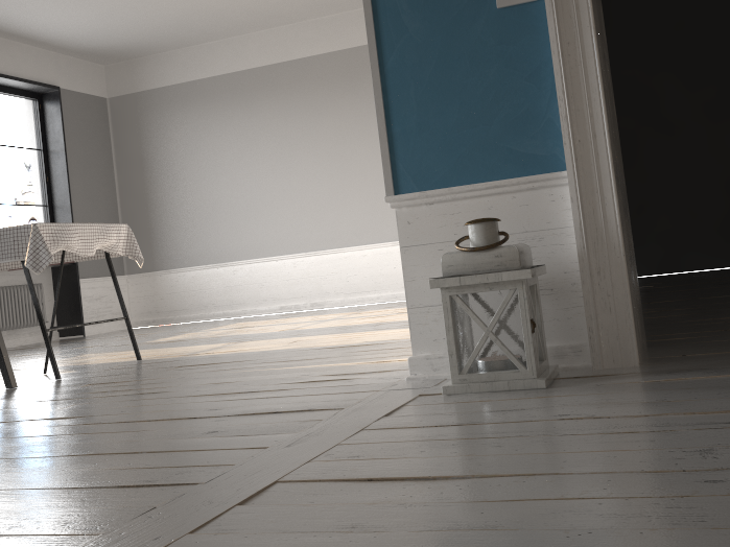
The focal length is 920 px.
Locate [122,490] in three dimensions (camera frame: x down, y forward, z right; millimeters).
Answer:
(426, 1836, -477)

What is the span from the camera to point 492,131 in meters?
2.86

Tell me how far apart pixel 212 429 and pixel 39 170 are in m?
7.84

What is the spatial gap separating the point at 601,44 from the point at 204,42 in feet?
25.1

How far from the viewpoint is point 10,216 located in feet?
175

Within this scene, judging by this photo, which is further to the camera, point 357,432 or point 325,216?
point 325,216

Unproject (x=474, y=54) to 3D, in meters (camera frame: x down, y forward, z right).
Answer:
(-0.69, 2.87, 0.34)

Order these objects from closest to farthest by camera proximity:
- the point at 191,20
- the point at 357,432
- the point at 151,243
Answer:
the point at 357,432
the point at 191,20
the point at 151,243

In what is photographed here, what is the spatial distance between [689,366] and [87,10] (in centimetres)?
716

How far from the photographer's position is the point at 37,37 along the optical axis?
351 inches

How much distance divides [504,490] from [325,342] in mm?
3468

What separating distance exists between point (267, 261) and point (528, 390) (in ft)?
24.4

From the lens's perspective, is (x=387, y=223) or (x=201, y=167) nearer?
(x=387, y=223)

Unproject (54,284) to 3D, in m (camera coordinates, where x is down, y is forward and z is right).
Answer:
(0.11, 9.61, -3.24)

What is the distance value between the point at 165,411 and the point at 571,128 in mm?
1517

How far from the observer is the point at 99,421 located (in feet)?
9.40

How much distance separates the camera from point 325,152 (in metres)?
9.50

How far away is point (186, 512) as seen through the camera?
1588 millimetres

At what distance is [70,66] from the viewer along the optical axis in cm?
978

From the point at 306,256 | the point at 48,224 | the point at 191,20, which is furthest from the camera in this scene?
the point at 306,256

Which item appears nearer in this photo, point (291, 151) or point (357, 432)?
point (357, 432)

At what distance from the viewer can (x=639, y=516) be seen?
1.28 meters

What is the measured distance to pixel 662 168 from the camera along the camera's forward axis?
8.40 metres
